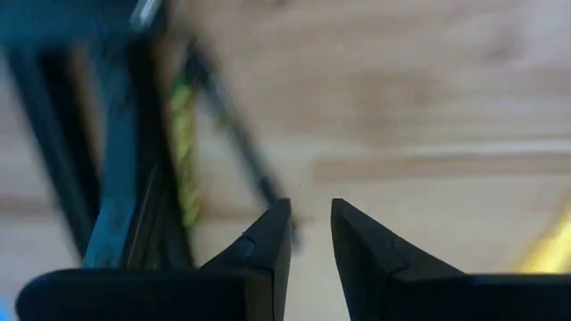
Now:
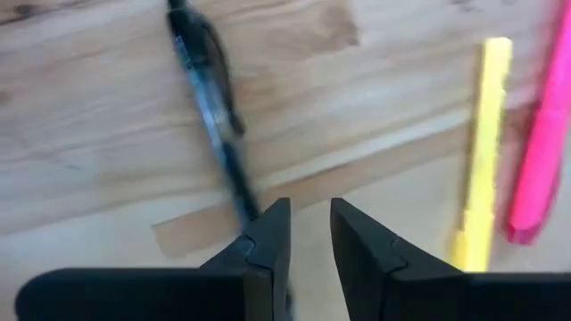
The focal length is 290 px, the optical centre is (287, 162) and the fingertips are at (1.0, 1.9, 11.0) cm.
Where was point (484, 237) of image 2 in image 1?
[568, 245]
